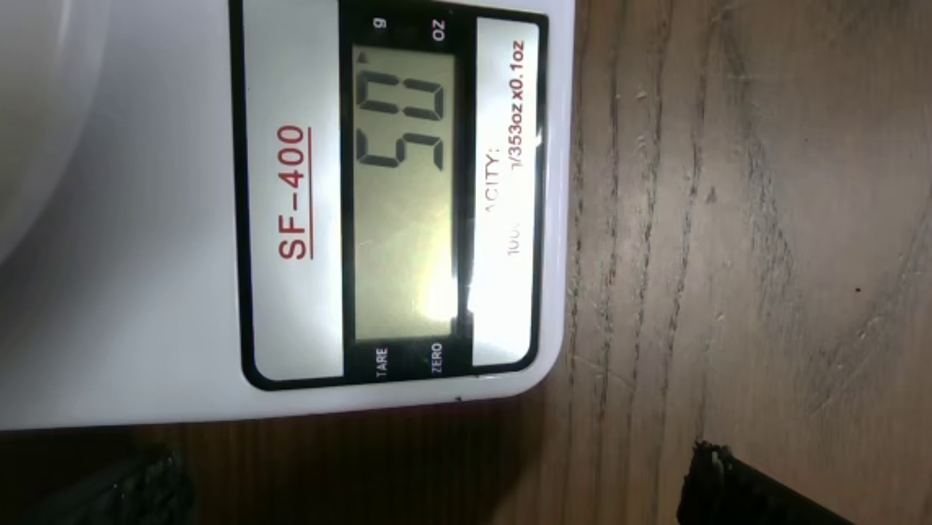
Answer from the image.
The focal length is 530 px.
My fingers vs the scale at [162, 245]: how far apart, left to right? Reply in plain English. The left/right gap between the gripper fingers and the scale at [162, 245] measures 0.045m left.
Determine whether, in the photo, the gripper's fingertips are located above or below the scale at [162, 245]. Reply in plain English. The gripper's fingertips appear below the scale at [162, 245] in the photo.
